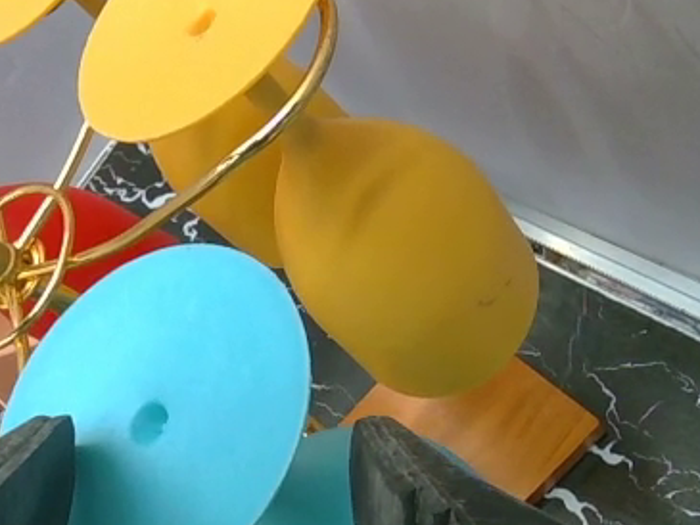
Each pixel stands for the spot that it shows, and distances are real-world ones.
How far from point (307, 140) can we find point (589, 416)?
0.862 ft

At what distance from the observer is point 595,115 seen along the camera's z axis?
0.39 metres

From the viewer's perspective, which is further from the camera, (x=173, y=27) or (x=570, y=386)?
(x=570, y=386)

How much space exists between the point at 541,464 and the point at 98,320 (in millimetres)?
323

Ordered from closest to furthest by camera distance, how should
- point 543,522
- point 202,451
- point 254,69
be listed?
point 543,522, point 202,451, point 254,69

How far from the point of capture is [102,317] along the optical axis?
0.15 m

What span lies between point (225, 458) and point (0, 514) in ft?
0.13

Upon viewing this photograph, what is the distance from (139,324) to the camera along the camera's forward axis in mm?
147

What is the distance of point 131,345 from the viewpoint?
0.477 ft

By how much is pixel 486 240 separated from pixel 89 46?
140 millimetres

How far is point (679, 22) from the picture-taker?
11.55 inches

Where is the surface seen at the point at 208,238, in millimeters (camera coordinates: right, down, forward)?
(-122, -21, 643)

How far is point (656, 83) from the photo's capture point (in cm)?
33.3

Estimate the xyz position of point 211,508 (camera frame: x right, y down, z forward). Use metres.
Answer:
(-0.023, 0.041, 0.120)

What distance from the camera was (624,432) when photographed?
42.9cm

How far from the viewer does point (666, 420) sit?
0.42 meters

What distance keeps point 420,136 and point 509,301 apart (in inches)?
2.77

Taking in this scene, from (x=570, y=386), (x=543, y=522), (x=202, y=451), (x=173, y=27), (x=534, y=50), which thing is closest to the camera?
(x=543, y=522)

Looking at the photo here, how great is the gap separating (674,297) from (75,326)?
382mm

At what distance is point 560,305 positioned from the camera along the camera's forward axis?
48.0cm

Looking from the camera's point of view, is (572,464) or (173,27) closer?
(173,27)

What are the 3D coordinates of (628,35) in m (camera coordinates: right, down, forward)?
(0.106, -0.086, 0.317)

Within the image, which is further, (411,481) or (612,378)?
(612,378)
